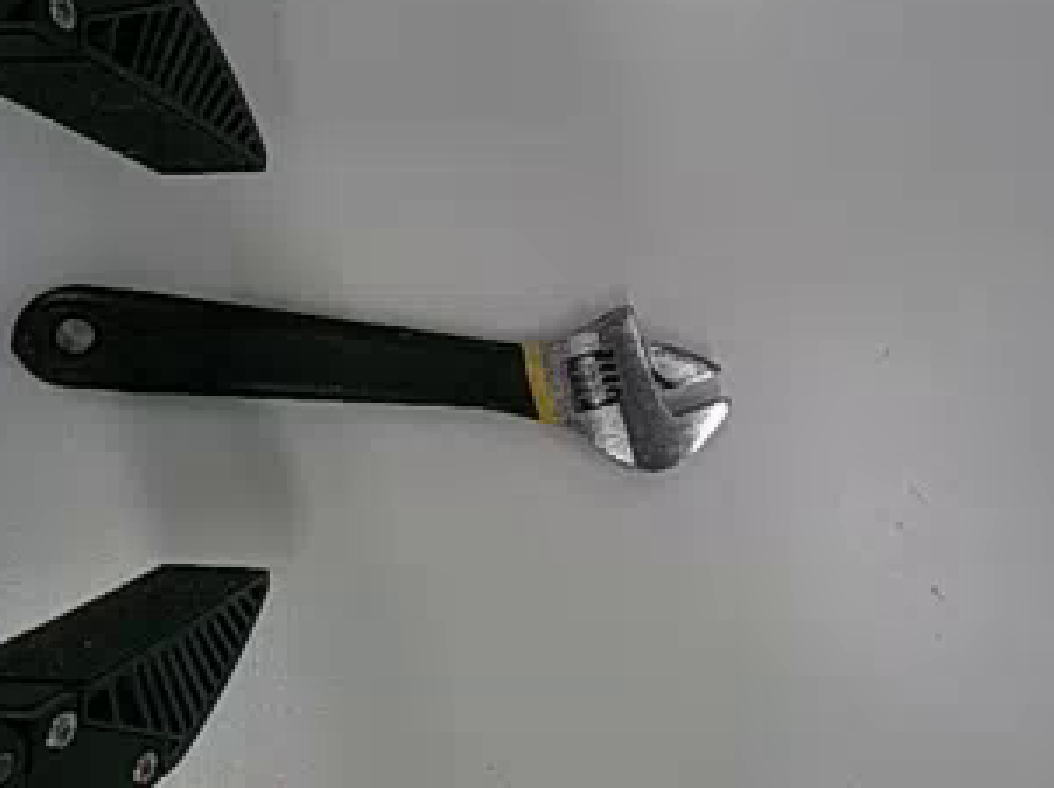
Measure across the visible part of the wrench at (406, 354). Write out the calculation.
Physical size ≈ 18.8 cm
Edge pixels: (32, 301), (725, 401)
Apparent size = √((725 - 32)² + (401 - 301)²) = 700 px
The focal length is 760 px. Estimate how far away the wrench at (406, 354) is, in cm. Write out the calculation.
Distance = focal length × physical size / apparent size = 760 × 18.8 / 700 = 20.4 cm
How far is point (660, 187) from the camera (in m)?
0.241
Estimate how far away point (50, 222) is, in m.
0.187
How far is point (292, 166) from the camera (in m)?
0.205
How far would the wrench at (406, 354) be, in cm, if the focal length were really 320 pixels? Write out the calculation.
Distance = focal length × physical size / apparent size = 320 × 18.8 / 700 = 8.6 cm
